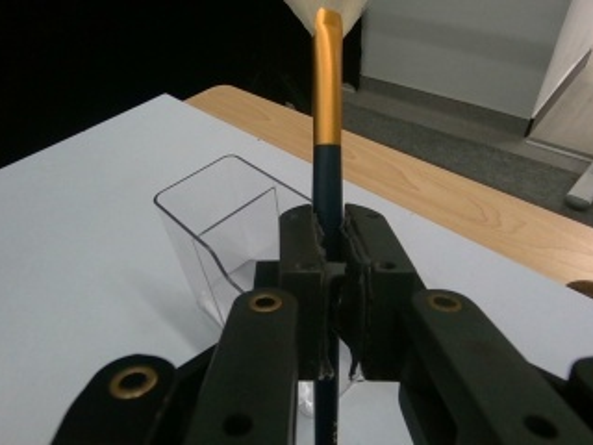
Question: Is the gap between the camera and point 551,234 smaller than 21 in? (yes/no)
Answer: Yes

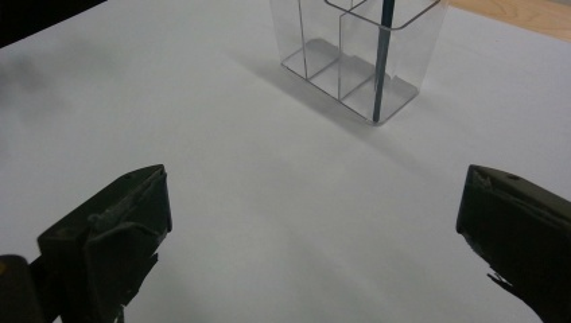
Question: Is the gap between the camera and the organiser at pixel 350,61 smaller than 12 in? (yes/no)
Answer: Yes

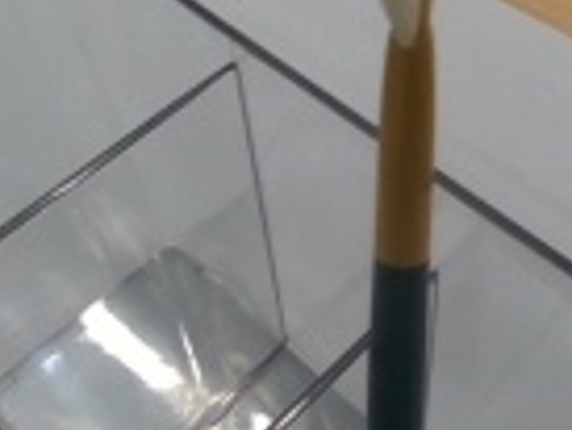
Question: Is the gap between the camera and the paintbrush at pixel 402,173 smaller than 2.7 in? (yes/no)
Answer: No

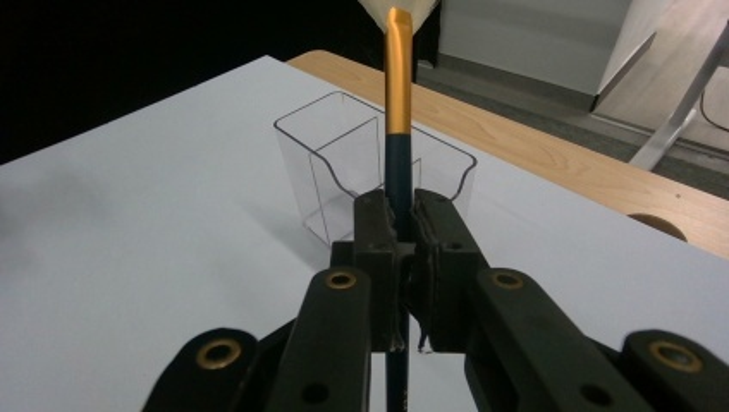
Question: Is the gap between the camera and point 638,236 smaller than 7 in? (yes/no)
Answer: No

